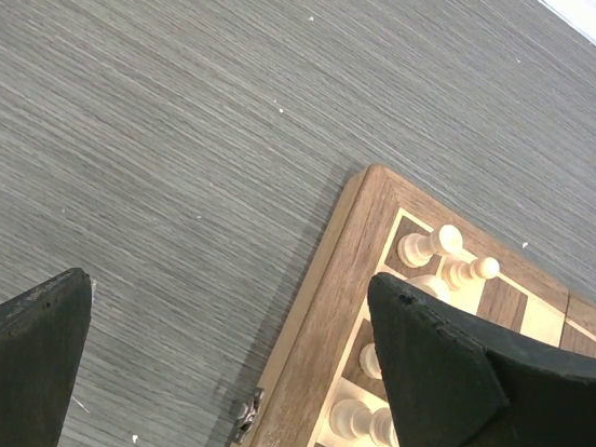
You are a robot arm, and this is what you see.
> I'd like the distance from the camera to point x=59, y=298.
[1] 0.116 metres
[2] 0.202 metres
1
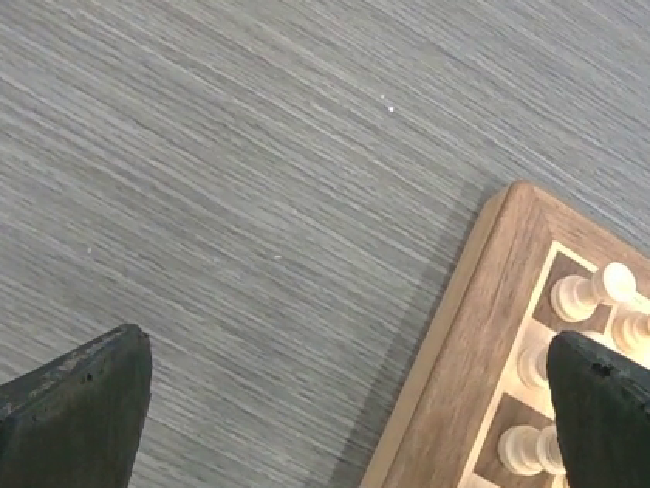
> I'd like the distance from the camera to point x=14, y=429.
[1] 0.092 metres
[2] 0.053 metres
1
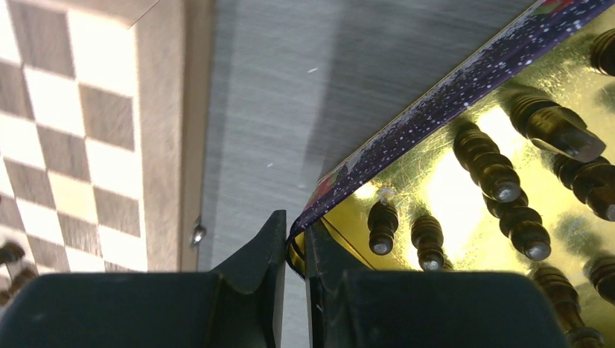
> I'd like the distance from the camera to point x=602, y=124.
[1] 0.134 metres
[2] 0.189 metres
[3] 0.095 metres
1
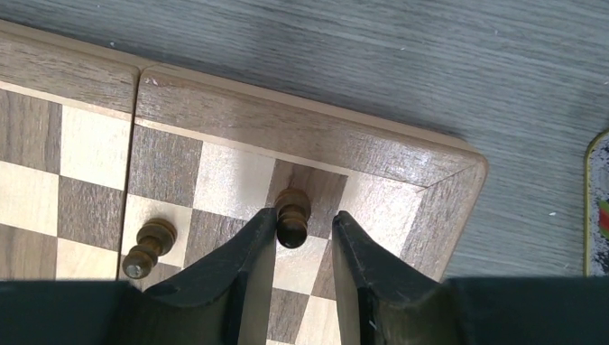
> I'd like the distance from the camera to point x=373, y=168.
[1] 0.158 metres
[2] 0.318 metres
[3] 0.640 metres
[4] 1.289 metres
1
